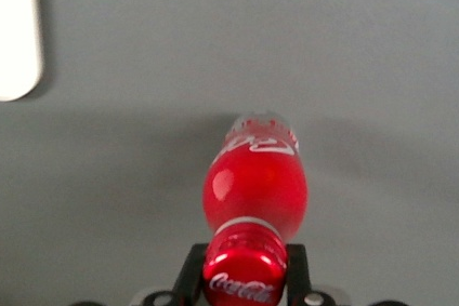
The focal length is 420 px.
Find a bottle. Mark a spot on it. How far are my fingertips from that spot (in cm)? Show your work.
Where the fingertips would meet: pixel (242, 268), depth ≈ 15.5 cm
Bottle: pixel (256, 186), depth ≈ 17.1 cm
Forward = object depth - fingertip depth = 17.1 - 15.5 = 1.6 cm
Right of the fingertips ≈ 0.4 cm
Down from the fingertips ≈ -2.8 cm
Straight-line distance = √(forward² + right² + down²) = √(1.6² + 0.4² + (-2.8)²) = 3.2 cm
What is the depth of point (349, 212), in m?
0.40
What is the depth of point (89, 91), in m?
0.38
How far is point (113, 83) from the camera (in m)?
0.38
